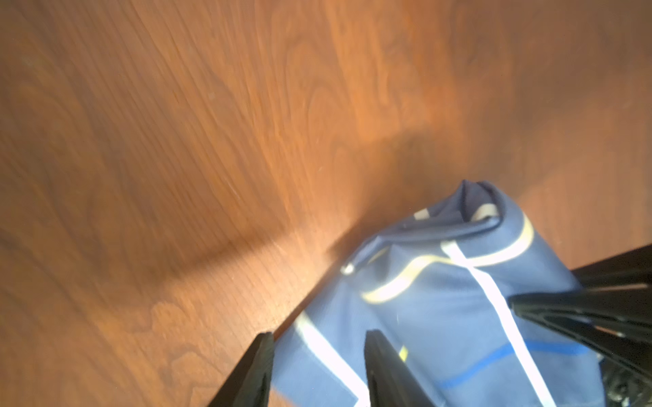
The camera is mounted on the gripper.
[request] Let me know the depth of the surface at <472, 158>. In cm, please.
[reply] 19.1 cm
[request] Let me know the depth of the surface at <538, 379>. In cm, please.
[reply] 15.2 cm
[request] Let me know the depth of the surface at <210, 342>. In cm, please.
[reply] 14.0 cm
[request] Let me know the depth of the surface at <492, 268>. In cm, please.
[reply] 13.9 cm
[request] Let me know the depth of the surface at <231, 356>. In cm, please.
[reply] 14.5 cm
